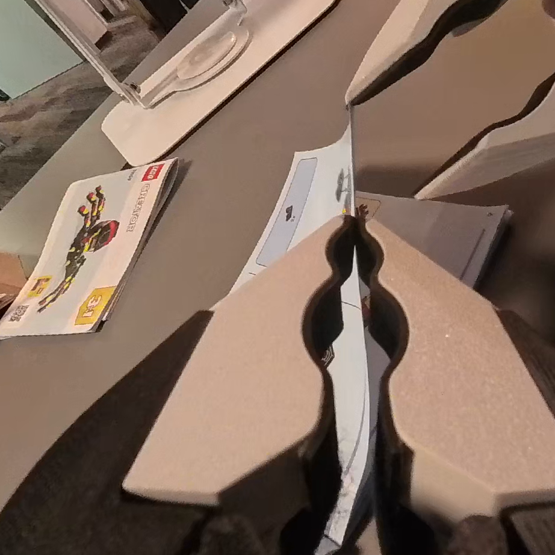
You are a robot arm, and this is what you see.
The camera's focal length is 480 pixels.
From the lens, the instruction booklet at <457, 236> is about nineteen centimetres away.
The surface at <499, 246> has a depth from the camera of eighteen centimetres.
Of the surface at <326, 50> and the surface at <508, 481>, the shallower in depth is the surface at <508, 481>.
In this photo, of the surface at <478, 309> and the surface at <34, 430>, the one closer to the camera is the surface at <478, 309>.
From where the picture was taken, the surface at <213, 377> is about eight centimetres away.
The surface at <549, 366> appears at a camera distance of eight centimetres.
